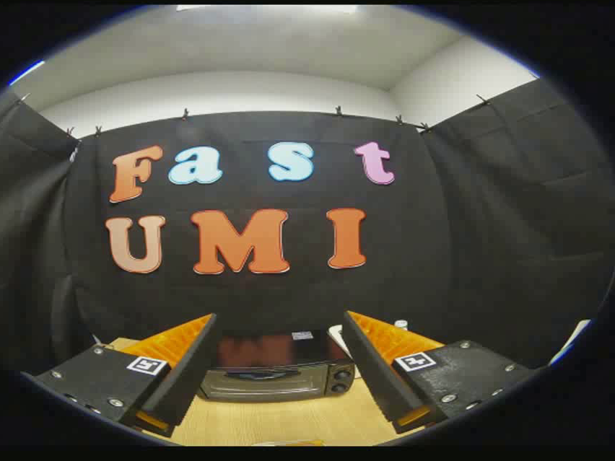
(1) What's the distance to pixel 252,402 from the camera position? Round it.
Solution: 44 centimeters
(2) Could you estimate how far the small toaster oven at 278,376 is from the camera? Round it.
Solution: 45 centimeters
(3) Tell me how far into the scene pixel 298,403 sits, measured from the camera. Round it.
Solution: 45 centimeters
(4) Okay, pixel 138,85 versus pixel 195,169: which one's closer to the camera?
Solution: Pixel 195,169
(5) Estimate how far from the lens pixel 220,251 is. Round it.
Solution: 85 centimeters
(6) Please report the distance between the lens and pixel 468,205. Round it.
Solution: 95 centimeters
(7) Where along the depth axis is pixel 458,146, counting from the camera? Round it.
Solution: 97 centimeters
